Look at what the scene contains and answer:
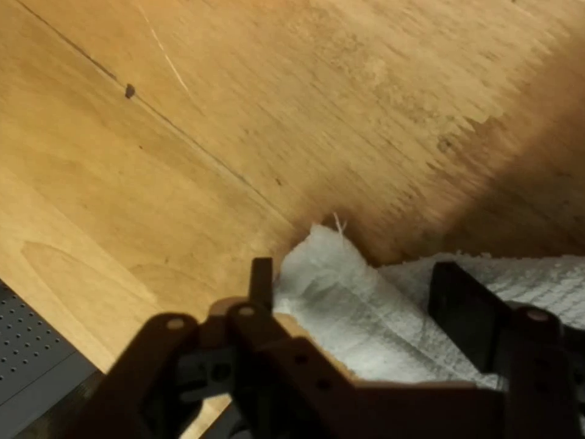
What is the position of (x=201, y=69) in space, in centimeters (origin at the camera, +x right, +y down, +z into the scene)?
(-3.7, -6.0, 17.8)

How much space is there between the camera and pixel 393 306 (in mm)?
166

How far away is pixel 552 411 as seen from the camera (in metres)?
0.080

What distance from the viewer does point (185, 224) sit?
0.203 metres

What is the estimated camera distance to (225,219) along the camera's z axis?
7.67 inches

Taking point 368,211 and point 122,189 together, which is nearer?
point 368,211

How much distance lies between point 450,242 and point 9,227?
0.235 metres

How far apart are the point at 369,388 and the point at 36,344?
0.964 meters

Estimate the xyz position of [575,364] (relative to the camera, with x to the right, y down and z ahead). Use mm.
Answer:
(71, 36, 115)

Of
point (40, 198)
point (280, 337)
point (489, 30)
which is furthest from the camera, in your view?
point (40, 198)

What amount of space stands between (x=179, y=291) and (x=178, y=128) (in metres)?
0.080

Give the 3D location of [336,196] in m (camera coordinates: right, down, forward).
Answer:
(0.017, -0.009, 0.173)

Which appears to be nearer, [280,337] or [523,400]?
[523,400]

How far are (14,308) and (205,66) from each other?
3.036 ft

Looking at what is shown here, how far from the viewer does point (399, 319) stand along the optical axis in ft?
0.547

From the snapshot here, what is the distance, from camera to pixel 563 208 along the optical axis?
147 millimetres

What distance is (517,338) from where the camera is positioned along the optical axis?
10.6 centimetres

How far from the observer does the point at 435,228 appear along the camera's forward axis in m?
0.164

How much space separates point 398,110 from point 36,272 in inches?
8.65

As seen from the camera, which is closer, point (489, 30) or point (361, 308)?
point (489, 30)

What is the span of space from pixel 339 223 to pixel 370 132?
1.46 inches

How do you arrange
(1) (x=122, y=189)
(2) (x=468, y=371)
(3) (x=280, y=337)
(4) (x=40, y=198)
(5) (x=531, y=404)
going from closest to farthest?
1. (5) (x=531, y=404)
2. (3) (x=280, y=337)
3. (2) (x=468, y=371)
4. (1) (x=122, y=189)
5. (4) (x=40, y=198)

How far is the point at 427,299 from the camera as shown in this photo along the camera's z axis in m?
0.166
